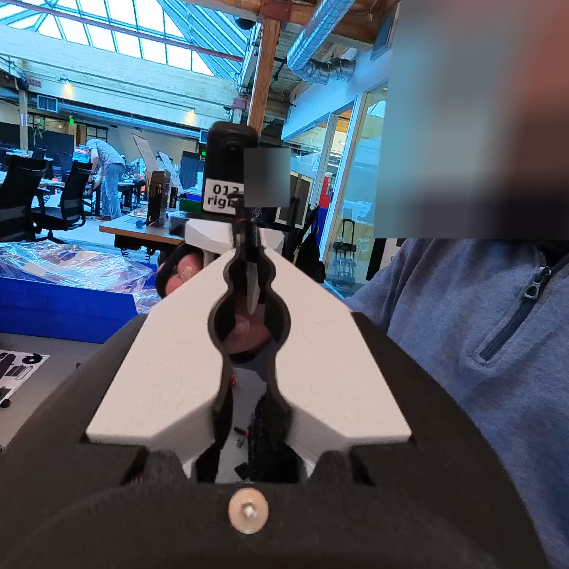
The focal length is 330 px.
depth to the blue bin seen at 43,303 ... 485 mm
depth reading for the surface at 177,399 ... 68 mm
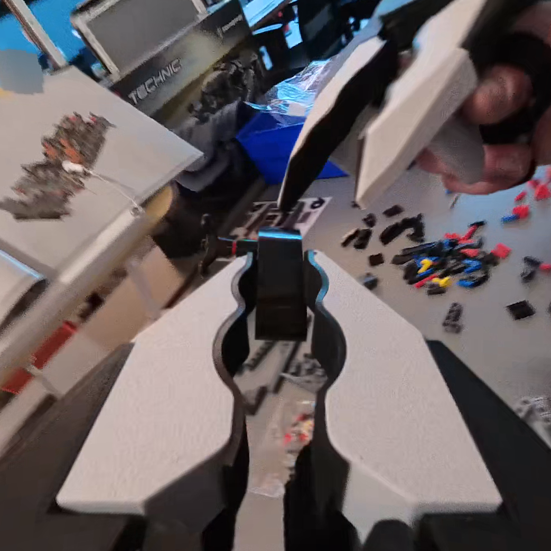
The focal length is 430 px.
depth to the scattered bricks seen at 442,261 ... 440 mm
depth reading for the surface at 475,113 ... 178 mm
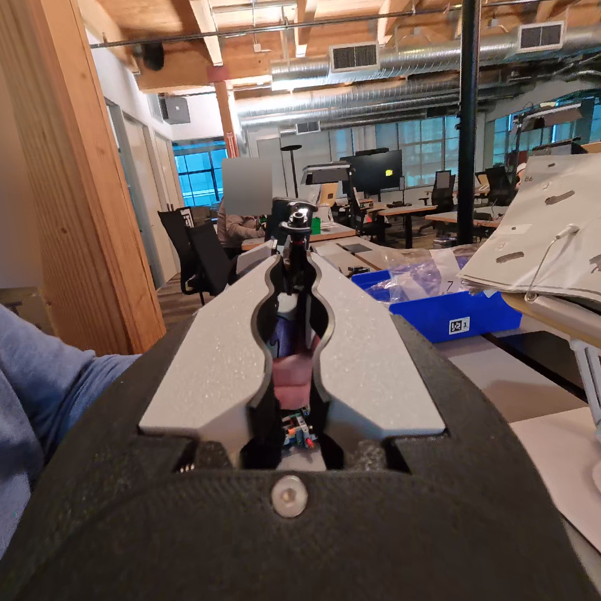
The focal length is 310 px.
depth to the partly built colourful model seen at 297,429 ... 393 mm
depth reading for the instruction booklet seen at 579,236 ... 310 mm
